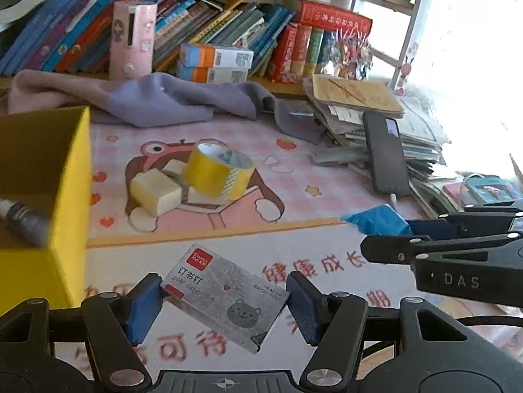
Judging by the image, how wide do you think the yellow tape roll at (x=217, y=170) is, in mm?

I'd put it at 79 mm.

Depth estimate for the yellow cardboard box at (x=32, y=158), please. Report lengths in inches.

Close to 13.6 in.

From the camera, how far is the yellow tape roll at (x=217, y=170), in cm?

About 39.0 cm from the camera.

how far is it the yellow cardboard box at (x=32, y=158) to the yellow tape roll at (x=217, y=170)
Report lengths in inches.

Estimated: 8.8 in.

